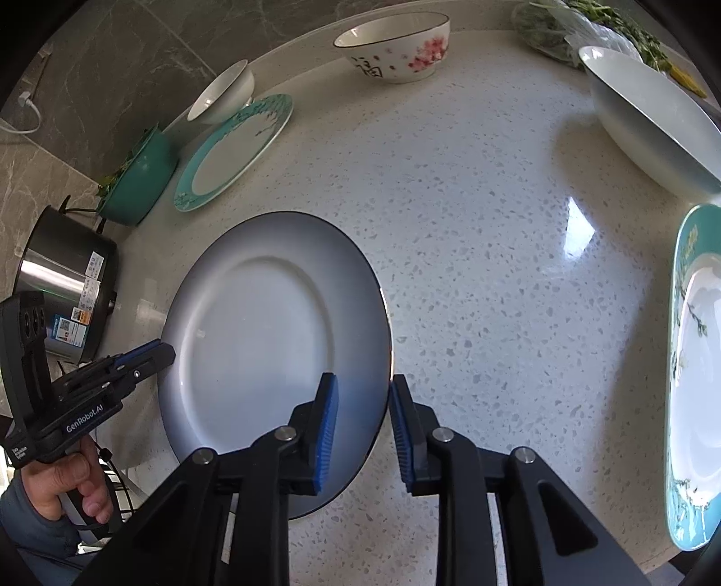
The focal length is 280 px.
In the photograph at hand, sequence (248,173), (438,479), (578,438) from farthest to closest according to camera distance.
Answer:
(248,173), (578,438), (438,479)

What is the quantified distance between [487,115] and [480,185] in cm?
7.3

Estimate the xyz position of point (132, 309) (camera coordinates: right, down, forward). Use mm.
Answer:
(-294, -3, 265)

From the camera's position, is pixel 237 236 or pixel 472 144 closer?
pixel 472 144

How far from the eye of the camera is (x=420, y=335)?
0.423ft

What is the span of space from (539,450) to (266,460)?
11.3cm

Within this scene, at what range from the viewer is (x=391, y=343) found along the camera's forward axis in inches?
4.79

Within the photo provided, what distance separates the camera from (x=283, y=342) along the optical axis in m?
0.151

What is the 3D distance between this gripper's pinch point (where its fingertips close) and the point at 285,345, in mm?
51

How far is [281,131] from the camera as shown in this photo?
0.229 m

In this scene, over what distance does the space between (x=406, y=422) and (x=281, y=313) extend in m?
0.101

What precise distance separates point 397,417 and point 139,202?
1.549 feet

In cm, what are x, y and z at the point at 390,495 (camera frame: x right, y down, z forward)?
(1.4, 8.9, 11.1)

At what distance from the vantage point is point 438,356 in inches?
4.89

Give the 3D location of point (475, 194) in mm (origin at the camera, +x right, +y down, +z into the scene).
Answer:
(62, -64, 131)

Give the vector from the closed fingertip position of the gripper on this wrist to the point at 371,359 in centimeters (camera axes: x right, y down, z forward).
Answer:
(0.4, -1.5, -0.6)

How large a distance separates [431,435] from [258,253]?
14.8 centimetres

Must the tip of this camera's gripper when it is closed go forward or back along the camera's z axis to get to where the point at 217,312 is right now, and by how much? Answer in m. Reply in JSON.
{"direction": "forward", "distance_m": 0.052}

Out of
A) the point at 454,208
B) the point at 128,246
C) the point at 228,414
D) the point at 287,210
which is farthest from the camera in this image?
the point at 128,246

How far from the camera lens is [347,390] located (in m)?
0.126

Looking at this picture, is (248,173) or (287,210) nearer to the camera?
(287,210)

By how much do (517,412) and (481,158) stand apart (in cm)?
14.0

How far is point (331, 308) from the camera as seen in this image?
139 mm

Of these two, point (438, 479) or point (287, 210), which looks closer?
point (438, 479)

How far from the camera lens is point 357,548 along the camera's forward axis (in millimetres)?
105

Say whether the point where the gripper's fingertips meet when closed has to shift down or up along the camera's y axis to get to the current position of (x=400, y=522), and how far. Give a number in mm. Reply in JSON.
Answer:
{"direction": "down", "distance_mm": 66}

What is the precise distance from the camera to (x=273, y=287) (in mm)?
161
